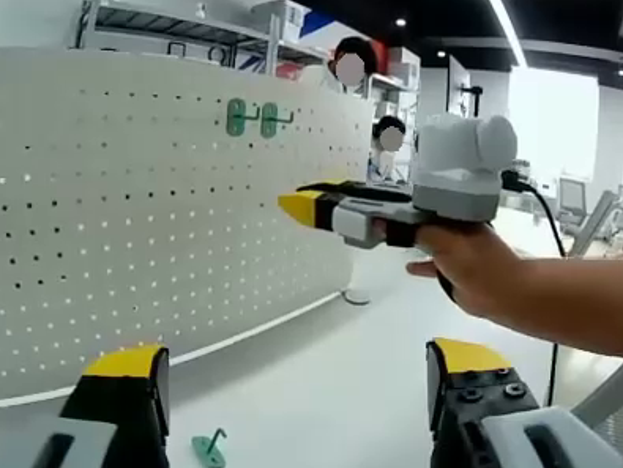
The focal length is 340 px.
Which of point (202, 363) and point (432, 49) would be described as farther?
point (432, 49)

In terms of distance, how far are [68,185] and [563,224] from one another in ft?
12.218

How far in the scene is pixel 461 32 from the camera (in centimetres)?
399.7

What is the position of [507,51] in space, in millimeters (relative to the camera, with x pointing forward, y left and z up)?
(4125, -3259, 2823)

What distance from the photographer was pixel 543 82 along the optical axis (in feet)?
13.188

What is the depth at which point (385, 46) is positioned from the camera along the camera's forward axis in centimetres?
444.3

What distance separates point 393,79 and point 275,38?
2143 mm

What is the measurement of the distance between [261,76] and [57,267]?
31.5cm

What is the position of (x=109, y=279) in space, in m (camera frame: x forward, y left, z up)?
(0.301, 0.209, -0.054)

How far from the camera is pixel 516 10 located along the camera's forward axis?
109.85 inches

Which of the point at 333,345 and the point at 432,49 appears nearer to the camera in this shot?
the point at 333,345

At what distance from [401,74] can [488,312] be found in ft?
16.096

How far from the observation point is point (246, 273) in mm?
449

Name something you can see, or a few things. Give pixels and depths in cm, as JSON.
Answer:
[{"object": "pegboard", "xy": [95, 216], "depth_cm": 27.3}]

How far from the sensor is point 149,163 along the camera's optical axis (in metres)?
0.300

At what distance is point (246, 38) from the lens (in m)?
2.477

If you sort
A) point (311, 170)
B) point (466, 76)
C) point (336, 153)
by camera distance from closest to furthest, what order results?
1. point (311, 170)
2. point (336, 153)
3. point (466, 76)

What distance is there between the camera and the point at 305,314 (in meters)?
0.569
